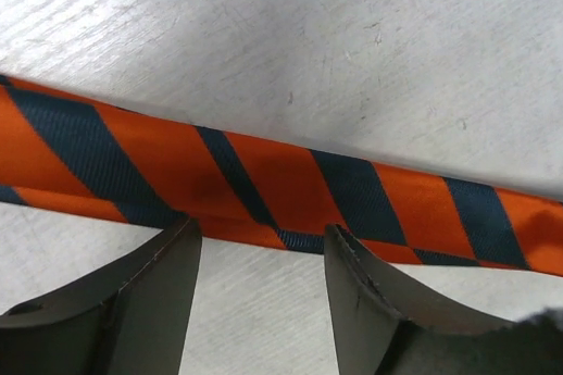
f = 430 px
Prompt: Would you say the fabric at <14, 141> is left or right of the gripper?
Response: I'd say left.

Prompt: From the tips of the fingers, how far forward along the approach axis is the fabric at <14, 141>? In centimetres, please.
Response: Estimated 1.2 centimetres.

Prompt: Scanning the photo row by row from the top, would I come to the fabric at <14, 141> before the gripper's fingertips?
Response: Yes.

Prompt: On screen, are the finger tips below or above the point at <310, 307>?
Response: In the picture, the finger tips are above the point at <310, 307>.

